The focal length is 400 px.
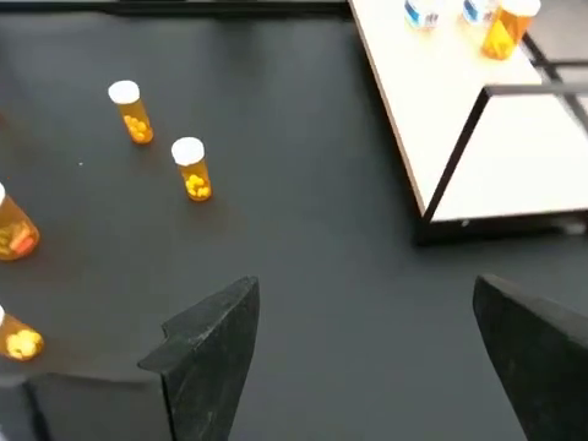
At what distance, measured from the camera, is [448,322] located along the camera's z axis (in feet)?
1.07

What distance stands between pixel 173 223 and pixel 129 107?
123 millimetres

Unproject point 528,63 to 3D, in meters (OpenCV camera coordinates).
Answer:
(0.287, -0.192, 0.458)

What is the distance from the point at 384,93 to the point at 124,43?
0.35 meters

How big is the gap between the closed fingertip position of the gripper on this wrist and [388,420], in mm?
226

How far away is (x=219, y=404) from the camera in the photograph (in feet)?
0.26

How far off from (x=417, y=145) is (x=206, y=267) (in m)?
0.23

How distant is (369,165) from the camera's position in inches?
16.67

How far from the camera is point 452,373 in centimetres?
30.4

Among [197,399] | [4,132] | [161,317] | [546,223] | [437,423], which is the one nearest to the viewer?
[197,399]

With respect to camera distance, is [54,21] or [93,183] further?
[54,21]

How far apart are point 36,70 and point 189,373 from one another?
56.0 cm

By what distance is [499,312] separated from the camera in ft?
0.29

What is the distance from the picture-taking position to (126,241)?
369 millimetres

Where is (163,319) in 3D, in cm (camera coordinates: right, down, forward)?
(-10.5, 8.0, 33.0)

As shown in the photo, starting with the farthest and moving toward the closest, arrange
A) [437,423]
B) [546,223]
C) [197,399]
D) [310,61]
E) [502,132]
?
[310,61], [502,132], [546,223], [437,423], [197,399]

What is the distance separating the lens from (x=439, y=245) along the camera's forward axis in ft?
1.21

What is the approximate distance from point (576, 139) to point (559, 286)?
0.16 metres

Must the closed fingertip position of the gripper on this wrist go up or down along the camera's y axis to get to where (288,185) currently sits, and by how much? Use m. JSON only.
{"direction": "up", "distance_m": 0.054}

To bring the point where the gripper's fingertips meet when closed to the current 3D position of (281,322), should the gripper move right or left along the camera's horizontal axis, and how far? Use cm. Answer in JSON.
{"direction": "left", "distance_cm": 3.0}

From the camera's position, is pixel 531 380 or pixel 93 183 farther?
pixel 93 183

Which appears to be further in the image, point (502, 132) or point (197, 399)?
point (502, 132)

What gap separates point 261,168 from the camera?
41.9 centimetres

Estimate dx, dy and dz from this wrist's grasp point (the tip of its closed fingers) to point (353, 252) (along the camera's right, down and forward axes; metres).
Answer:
(0.036, 0.011, 0.256)

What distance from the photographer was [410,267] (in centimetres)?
35.6

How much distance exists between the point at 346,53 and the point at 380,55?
0.284ft

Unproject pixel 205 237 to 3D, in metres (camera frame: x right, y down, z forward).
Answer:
(-0.081, 0.015, 0.373)
